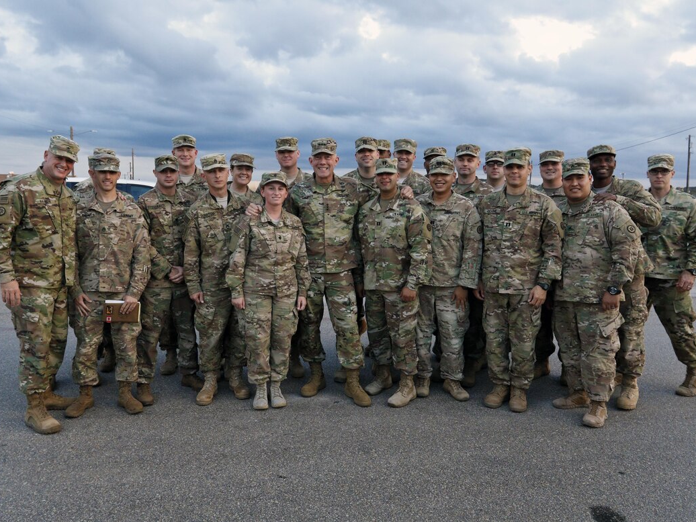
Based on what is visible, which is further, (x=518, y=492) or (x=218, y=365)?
(x=218, y=365)

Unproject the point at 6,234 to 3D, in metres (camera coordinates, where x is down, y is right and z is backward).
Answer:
(-0.19, -2.40, -3.45)

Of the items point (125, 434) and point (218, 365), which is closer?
point (125, 434)

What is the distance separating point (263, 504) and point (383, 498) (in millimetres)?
659

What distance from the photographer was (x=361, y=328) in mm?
5141

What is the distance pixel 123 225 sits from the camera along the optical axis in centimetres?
388

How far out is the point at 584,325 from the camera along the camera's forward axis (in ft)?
12.7

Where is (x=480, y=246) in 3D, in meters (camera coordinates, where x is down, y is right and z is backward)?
(-0.12, 1.12, -4.19)

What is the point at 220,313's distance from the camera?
13.9 feet

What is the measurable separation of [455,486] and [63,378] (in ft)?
12.2

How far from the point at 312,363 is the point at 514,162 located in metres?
2.46

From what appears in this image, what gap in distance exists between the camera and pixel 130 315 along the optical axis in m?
3.87

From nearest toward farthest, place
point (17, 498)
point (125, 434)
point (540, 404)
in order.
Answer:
point (17, 498), point (125, 434), point (540, 404)

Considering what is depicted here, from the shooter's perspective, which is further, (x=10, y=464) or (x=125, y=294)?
(x=125, y=294)

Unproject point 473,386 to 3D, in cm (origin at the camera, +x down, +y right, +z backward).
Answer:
(116, 115, -455)

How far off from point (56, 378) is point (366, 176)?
353cm

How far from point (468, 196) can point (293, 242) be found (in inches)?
80.2

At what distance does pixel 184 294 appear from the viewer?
173 inches

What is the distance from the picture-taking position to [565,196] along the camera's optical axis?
4353mm

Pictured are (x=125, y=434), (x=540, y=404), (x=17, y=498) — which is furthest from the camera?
(x=540, y=404)

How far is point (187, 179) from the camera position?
4925 mm

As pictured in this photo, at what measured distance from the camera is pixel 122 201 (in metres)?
3.94

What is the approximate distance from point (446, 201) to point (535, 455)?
2.13 m
